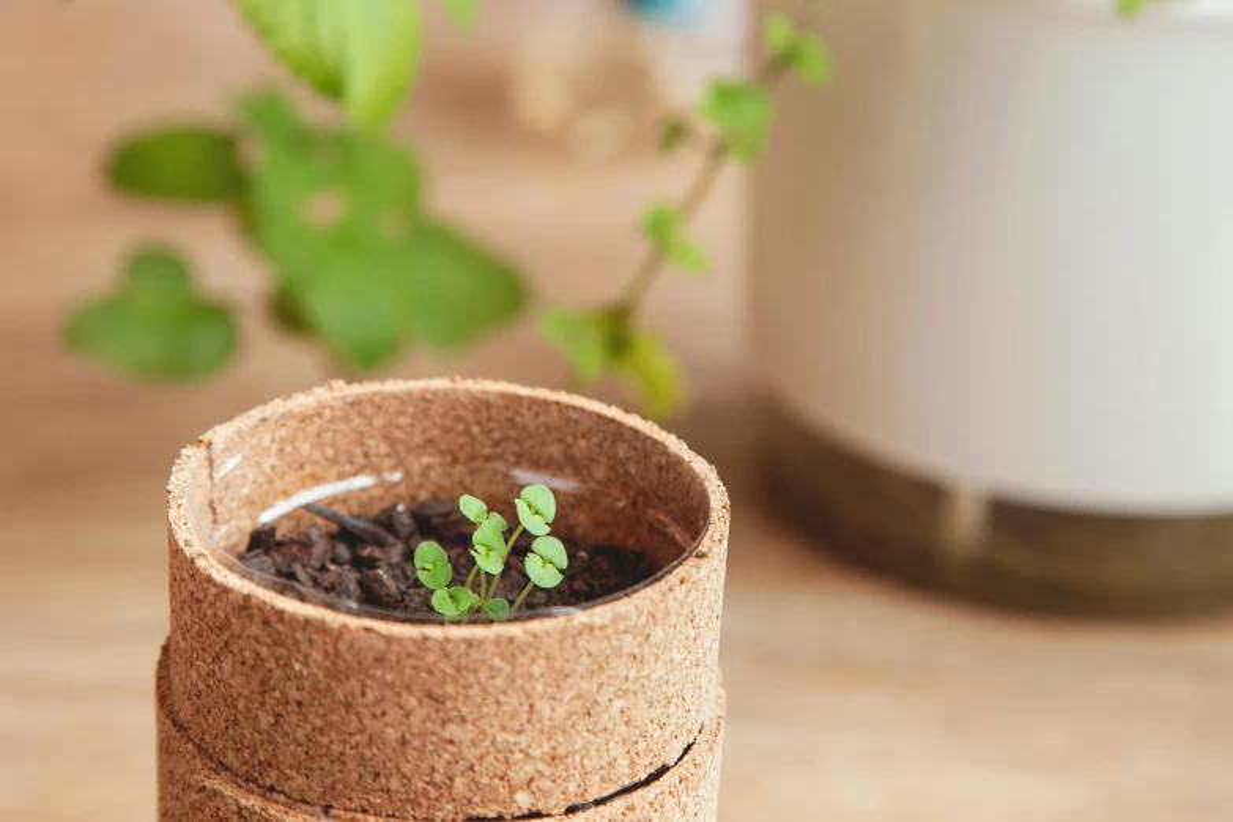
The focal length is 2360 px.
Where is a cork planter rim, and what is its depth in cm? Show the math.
Pixel: (441, 673)
Endpoints: (172, 602), (715, 630)
Span in pixels = √((715 - 172)² + (630 - 602)²) = 544 px
Physical span ≈ 6.2 cm
Depth = focal length × physical span / span in pixels = 2360 × 6.2 / 544 = 26.9 cm
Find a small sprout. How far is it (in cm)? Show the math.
Pixel: (495, 556)
Endpoints: (433, 599), (555, 517)
Span in pixels = √((555 - 433)² + (599 - 517)²) = 147 px
Physical span ≈ 1.8 cm
Depth = focal length × physical span / span in pixels = 2360 × 1.8 / 147 = 28.9 cm
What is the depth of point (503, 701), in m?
0.261
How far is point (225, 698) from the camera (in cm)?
27.0
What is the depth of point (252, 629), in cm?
26.3
